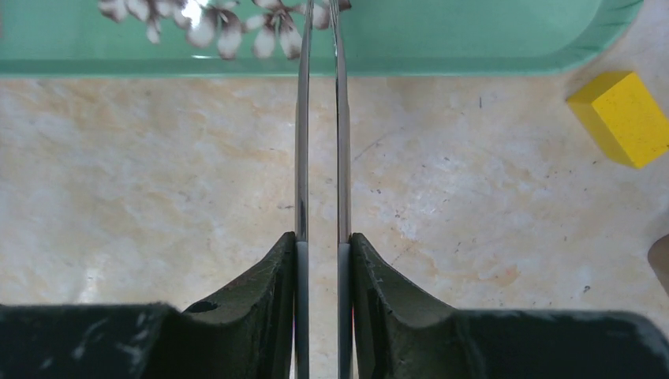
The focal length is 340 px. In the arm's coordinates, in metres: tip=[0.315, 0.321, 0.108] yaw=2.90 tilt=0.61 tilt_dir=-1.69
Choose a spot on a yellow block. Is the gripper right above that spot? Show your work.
Yellow block: pixel (616, 110)
Where the gripper would land: (339, 187)
Gap right in the picture ≈ 0.151 m
Gap up in the picture ≈ 0.055 m
Picture right, in the arm's axes = (cos(yaw), sin(yaw)) = (cos(2.90), sin(2.90)) = (-0.971, 0.239)
Picture up, in the arm's axes = (-sin(yaw), cos(yaw)) = (-0.239, -0.971)
Move = gap right × picture right + gap up × picture up = 0.151 × (-0.971, 0.239) + 0.055 × (-0.239, -0.971) = (-0.160, -0.017) m
Target = tip + move = (0.315, 0.321) + (-0.160, -0.017) = (0.155, 0.304) m
Distance to move = √((-0.160)² + (-0.017)²) = 0.161 m
Lined up (within 0.02 m)? 0.161 ≥ 0.02, so no
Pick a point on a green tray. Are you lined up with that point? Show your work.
Green tray: pixel (419, 37)
Where the gripper would land: (339, 187)
Gap right in the picture ≈ 0.047 m
Gap up in the picture ≈ 0.095 m
Picture right, in the arm's axes = (cos(yaw), sin(yaw)) = (cos(2.90), sin(2.90)) = (-0.971, 0.239)
Picture up, in the arm's axes = (-sin(yaw), cos(yaw)) = (-0.239, -0.971)
Move = gap right × picture right + gap up × picture up = 0.047 × (-0.971, 0.239) + 0.095 × (-0.239, -0.971) = (-0.068, -0.081) m
Target = tip + move = (0.315, 0.321) + (-0.068, -0.081) = (0.247, 0.240) m
Distance to move = √((-0.068)² + (-0.081)²) = 0.106 m
Lined up (within 0.02 m)? 0.106 ≥ 0.02, so no
